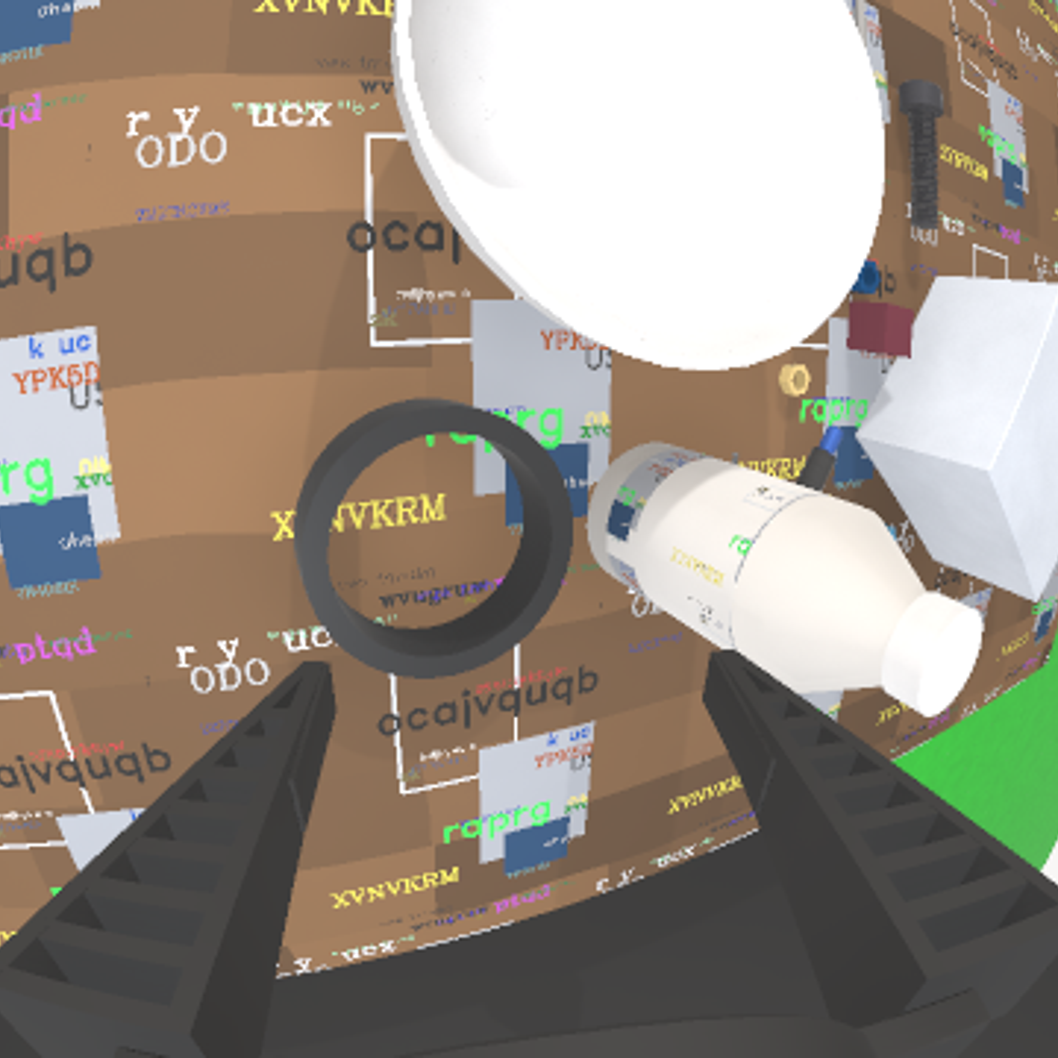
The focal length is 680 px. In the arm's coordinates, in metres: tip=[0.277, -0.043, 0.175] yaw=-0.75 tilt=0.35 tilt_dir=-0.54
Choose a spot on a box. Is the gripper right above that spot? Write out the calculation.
Box: at (988, 430)
Where the gripper would land: (388, 527)
Error right in the image ≈ 0.247 m
Error up in the image ≈ 0.034 m
Image right, in the arm's axes = (cos(yaw), sin(yaw)) = (cos(-0.75), sin(-0.75)) = (0.732, -0.682)
Image up, in the arm's axes = (-sin(yaw), cos(yaw)) = (0.682, 0.732)
Move = error right × image right + error up × image up = 0.247 × (0.732, -0.682) + 0.034 × (0.682, 0.732) = (0.204, -0.144) m
New position = tip + move = (0.277, -0.043) + (0.204, -0.144) = (0.481, -0.187) m
Length of the move = √(0.204² + (-0.144)²) = 0.250 m
Lined up (within 0.02 m)? 0.250 ≥ 0.02, so no
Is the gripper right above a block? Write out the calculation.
Block: at (880, 327)
Where the gripper would land: (388, 527)
Error right in the image ≈ 0.225 m
Error up in the image ≈ 0.073 m
Image right, in the arm's axes = (cos(yaw), sin(yaw)) = (cos(-0.75), sin(-0.75)) = (0.732, -0.682)
Image up, in the arm's axes = (-sin(yaw), cos(yaw)) = (0.682, 0.732)
Move = error right × image right + error up × image up = 0.225 × (0.732, -0.682) + 0.073 × (0.682, 0.732) = (0.214, -0.100) m
New position = tip + move = (0.277, -0.043) + (0.214, -0.100) = (0.491, -0.143) m
Length of the move = √(0.214² + (-0.100)²) = 0.236 m
Lined up (within 0.02 m)? 0.236 ≥ 0.02, so no
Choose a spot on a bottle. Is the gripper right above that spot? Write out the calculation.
Bottle: at (780, 577)
Where the gripper would land: (388, 527)
Error right in the image ≈ 0.081 m
Error up in the image ≈ 0.004 m
Image right, in the arm's axes = (cos(yaw), sin(yaw)) = (cos(-0.75), sin(-0.75)) = (0.732, -0.682)
Image up, in the arm's axes = (-sin(yaw), cos(yaw)) = (0.682, 0.732)
Move = error right × image right + error up × image up = 0.081 × (0.732, -0.682) + 0.004 × (0.682, 0.732) = (0.062, -0.052) m
New position = tip + move = (0.277, -0.043) + (0.062, -0.052) = (0.339, -0.095) m
Length of the move = √(0.062² + (-0.052)²) = 0.081 m
Lined up (within 0.02 m)? 0.081 ≥ 0.02, so no
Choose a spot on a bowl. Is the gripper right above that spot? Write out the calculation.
Bowl: at (650, 163)
Where the gripper would land: (388, 527)
Error right in the image ≈ 0.104 m
Error up in the image ≈ 0.131 m
Image right, in the arm's axes = (cos(yaw), sin(yaw)) = (cos(-0.75), sin(-0.75)) = (0.732, -0.682)
Image up, in the arm's axes = (-sin(yaw), cos(yaw)) = (0.682, 0.732)
Move = error right × image right + error up × image up = 0.104 × (0.732, -0.682) + 0.131 × (0.682, 0.732) = (0.165, 0.025) m
New position = tip + move = (0.277, -0.043) + (0.165, 0.025) = (0.442, -0.018) m
Length of the move = √(0.165² + 0.025²) = 0.167 m
Lined up (within 0.02 m)? 0.167 ≥ 0.02, so no
